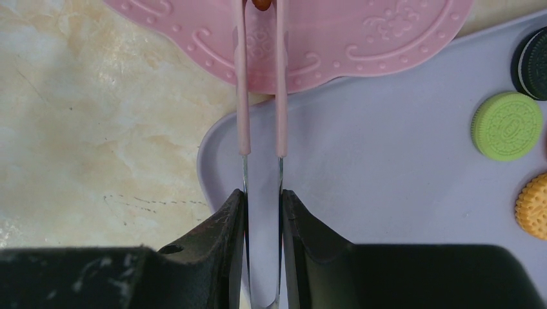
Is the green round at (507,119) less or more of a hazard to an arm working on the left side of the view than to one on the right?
less
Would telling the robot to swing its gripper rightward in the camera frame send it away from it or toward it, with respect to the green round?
toward it
